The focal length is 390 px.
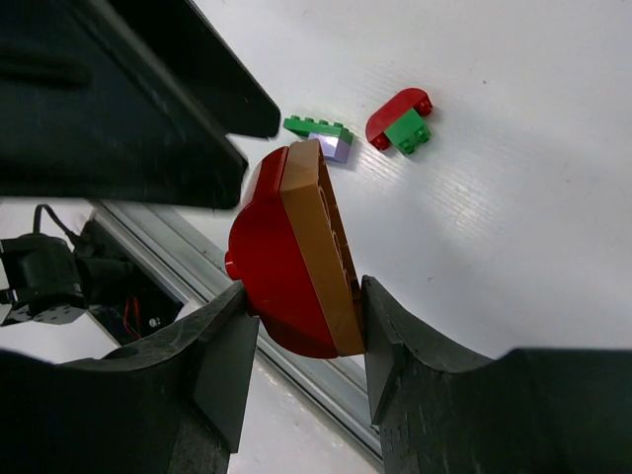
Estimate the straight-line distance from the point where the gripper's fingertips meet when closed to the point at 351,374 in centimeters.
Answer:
26.2

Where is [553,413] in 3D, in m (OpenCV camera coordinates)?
(0.019, 0.015, 0.032)

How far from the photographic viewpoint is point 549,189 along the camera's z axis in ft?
1.033

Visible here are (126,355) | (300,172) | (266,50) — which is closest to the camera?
(126,355)

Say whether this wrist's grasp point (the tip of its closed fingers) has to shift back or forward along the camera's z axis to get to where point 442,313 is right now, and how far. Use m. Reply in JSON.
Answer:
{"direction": "forward", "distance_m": 0.195}

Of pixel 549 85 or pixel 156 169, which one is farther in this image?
pixel 549 85

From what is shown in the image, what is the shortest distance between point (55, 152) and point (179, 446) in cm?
6.1

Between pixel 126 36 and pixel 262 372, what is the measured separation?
1.279 ft

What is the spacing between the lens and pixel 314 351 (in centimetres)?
13.4

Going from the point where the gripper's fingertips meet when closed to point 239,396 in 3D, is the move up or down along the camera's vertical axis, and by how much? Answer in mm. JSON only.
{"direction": "down", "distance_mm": 30}

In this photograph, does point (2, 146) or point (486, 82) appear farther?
point (486, 82)

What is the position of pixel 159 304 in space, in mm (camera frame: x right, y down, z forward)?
(-201, 86, 469)

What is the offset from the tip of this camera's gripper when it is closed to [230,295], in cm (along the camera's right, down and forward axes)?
(-2.3, 0.0, -3.2)

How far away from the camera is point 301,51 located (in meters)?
0.414

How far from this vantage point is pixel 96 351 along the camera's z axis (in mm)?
525

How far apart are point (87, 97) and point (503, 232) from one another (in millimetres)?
323

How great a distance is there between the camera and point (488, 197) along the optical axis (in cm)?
33.3

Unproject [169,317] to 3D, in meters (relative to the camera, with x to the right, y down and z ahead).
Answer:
(-0.186, 0.100, 0.462)

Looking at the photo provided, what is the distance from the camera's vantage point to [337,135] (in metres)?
0.360

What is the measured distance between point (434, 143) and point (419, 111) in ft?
0.109

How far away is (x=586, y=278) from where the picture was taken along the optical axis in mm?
302

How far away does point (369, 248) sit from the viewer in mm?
374

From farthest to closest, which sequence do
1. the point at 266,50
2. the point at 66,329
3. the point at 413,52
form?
the point at 66,329 > the point at 266,50 > the point at 413,52

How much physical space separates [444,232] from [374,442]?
0.212 m

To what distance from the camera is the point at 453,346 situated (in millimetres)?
82

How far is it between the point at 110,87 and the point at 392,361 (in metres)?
0.078
